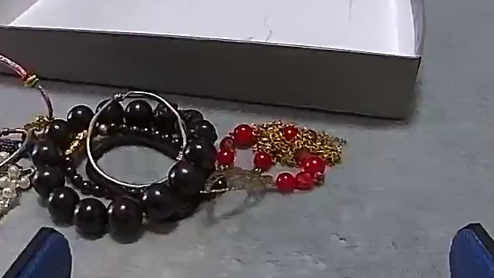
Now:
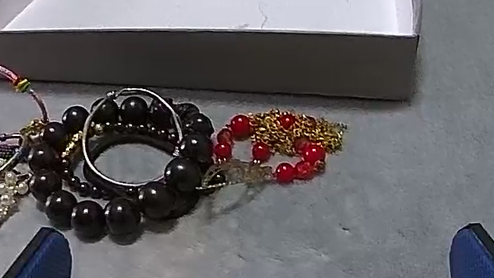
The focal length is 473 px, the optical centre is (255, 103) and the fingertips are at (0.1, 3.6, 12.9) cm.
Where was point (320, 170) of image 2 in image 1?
[319, 181]
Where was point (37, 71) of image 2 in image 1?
[44, 69]
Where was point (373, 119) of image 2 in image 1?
[372, 135]
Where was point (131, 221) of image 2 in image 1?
[133, 221]
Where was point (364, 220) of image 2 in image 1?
[360, 230]
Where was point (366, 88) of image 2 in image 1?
[367, 105]
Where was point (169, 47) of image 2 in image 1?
[175, 54]
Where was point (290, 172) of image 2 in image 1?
[290, 182]
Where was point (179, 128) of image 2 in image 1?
[184, 133]
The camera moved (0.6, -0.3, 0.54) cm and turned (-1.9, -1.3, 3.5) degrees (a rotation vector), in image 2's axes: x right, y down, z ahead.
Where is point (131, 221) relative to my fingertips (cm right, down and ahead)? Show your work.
In image 1: (133, 221)
Lens distortion: small
Corrected for the turn = (133, 221) rotated by (1.9, 1.3, -3.5) degrees = (152, 211)
Shift in x = 152 − 131 = 21 px
Pixels from centre = 152 − 255 = -103 px
Depth = (focal length × move right − pixels from centre × move ahead) ÷ shift = (473 × 0.6 − (-103) × 0.54) ÷ 21 = (283.8 − (-55.62)) ÷ 21 = 339.42 ÷ 21 = 16.2 cm
Right of the camera ≈ -4.5 cm
Down from the camera ≈ 4.2 cm
From the fingertips = (right, down, depth) − fingertips = (-4.5, 4.2, 16.2) − (0.1, 3.6, 12.9) = (-4.6, 0.6, 3.3) cm
Between the fingers? no
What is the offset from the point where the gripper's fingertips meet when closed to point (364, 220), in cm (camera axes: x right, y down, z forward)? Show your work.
In image 1: (360, 230)
Lens distortion: too large to triangulate
Depth by eye ≈ 17.2 cm
Right of the camera ≈ 4.1 cm
Down from the camera ≈ 4.4 cm
From the fingertips = (right, down, depth) − fingertips = (4.1, 4.4, 17.2) − (0.1, 3.6, 12.9) = (4.0, 0.8, 4.3) cm
Between the fingers? no
